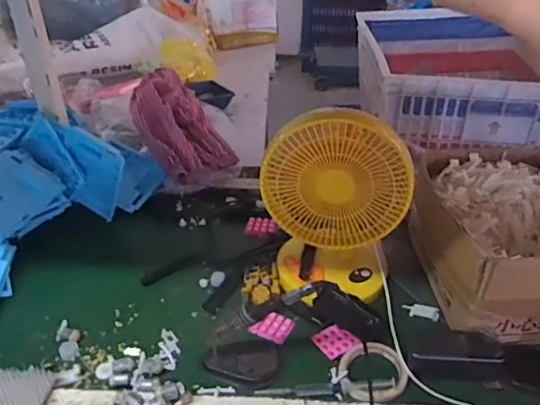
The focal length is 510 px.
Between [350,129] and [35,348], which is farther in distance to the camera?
[35,348]

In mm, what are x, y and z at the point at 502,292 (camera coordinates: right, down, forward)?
(329, 127, 690)

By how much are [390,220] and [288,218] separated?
0.499 ft

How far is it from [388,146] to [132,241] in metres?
0.542

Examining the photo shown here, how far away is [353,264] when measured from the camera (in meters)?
0.878

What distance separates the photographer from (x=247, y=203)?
1062 millimetres

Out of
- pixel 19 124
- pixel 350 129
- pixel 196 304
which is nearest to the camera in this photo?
pixel 350 129

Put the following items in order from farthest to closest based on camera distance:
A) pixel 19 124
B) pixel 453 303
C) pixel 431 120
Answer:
1. pixel 431 120
2. pixel 19 124
3. pixel 453 303

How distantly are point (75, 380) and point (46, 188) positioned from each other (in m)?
0.359

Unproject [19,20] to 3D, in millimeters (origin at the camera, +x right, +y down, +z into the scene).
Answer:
(-454, -332, 965)

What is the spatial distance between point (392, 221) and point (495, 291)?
0.571ft

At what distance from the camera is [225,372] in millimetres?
717

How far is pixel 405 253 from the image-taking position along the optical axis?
3.308 feet

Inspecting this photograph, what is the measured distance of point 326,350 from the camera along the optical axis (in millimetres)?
747

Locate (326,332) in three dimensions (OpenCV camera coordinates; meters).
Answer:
(0.090, 0.203, 0.779)

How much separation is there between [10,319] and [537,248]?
0.839 metres

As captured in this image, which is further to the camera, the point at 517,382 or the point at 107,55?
the point at 107,55

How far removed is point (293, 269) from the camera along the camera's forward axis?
2.863 feet

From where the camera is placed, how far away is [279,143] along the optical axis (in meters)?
0.700

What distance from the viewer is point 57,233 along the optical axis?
3.263ft

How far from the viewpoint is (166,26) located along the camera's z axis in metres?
1.618

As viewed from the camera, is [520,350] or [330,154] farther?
[520,350]

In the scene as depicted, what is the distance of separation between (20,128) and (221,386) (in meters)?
0.684
